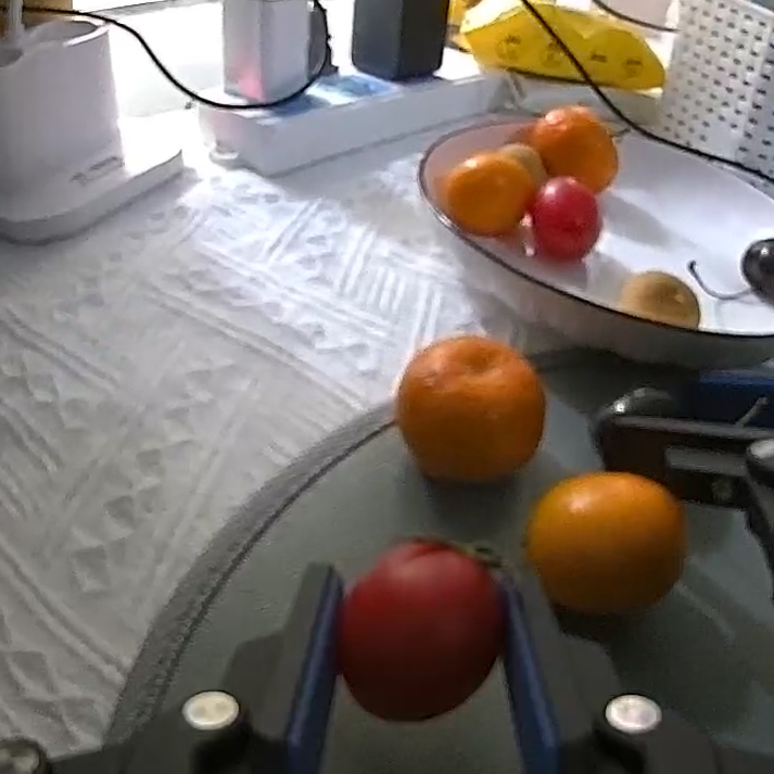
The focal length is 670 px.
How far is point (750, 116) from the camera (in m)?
0.297
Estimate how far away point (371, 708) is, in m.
0.105
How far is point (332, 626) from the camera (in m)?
0.102
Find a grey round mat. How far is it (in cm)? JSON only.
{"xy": [313, 505], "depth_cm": 16.4}
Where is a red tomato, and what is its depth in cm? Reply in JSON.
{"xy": [418, 643], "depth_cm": 10.1}
